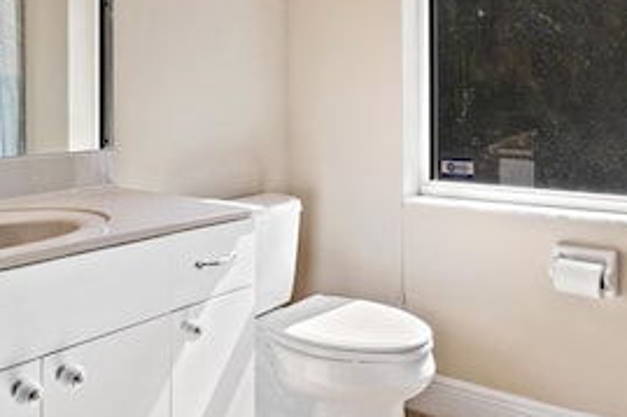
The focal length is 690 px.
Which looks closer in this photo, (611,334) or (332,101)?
(611,334)

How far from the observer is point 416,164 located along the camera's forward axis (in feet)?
7.80

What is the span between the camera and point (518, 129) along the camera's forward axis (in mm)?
2200

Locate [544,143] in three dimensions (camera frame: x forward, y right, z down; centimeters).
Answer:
(216, 72, -21)

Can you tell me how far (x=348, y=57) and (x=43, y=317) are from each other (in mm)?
1484

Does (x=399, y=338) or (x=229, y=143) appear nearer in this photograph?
(x=399, y=338)

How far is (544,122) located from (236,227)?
3.64 feet

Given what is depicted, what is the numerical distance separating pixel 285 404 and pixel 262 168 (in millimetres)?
780

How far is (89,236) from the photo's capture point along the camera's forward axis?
1.28 meters

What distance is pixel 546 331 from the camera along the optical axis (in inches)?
84.2

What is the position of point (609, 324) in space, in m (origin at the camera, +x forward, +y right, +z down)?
(2.03, 0.84, 0.32)

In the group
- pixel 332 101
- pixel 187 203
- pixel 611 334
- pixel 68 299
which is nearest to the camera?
pixel 68 299

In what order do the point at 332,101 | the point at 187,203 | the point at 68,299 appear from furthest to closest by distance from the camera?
1. the point at 332,101
2. the point at 187,203
3. the point at 68,299

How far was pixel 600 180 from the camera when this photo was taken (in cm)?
207

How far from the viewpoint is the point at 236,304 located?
1.59 meters

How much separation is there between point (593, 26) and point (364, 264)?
1.09 meters

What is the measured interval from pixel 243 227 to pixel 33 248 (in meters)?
0.51

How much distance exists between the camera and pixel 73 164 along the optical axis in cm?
184

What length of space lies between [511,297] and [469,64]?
0.75 metres

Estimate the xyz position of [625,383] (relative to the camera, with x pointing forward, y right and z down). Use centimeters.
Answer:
(203, 88, 47)

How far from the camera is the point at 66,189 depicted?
182cm

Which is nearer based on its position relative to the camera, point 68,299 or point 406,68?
point 68,299

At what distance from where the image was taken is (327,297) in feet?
7.68
